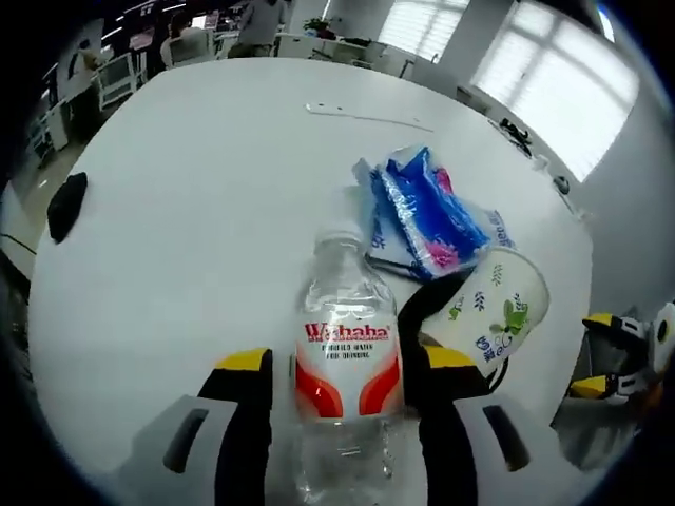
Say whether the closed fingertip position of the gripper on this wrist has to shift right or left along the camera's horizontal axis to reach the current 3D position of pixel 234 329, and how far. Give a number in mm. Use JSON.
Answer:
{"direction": "left", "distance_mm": 68}

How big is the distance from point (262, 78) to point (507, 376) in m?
0.674

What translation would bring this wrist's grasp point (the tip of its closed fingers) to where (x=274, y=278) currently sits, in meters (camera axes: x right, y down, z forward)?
(-0.047, -0.031, 0.027)

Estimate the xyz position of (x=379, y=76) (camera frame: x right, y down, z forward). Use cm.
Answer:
(13.0, -67.7, 66.1)

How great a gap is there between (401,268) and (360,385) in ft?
0.365

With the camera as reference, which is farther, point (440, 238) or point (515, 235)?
point (515, 235)

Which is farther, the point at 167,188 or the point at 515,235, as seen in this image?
the point at 515,235

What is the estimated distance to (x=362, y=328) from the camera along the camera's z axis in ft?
0.297

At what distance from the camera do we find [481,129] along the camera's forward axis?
69.4 cm

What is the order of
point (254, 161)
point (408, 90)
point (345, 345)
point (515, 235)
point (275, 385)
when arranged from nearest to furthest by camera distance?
point (345, 345), point (275, 385), point (254, 161), point (515, 235), point (408, 90)

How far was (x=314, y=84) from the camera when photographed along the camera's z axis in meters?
0.405

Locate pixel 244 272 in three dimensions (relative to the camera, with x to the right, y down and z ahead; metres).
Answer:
(-0.072, 0.015, 0.146)

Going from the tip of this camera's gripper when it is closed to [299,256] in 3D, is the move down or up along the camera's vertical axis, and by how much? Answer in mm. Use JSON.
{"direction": "up", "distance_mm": 47}

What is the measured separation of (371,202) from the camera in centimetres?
18.2

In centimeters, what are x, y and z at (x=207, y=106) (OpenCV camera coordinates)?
(-22.9, -24.0, 25.9)

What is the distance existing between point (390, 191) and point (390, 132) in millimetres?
200

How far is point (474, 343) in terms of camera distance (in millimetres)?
98

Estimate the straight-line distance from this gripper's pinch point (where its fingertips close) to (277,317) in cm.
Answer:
4.4

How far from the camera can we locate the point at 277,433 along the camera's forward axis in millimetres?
96

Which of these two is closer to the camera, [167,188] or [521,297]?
[521,297]

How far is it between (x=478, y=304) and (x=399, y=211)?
0.114 m

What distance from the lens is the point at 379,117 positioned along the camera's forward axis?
0.365 m

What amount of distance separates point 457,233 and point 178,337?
235 mm

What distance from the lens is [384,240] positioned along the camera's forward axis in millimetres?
180

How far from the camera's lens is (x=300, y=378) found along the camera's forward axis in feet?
0.266

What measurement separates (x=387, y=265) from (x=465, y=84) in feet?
10.086

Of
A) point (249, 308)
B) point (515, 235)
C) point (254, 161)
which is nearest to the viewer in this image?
point (249, 308)
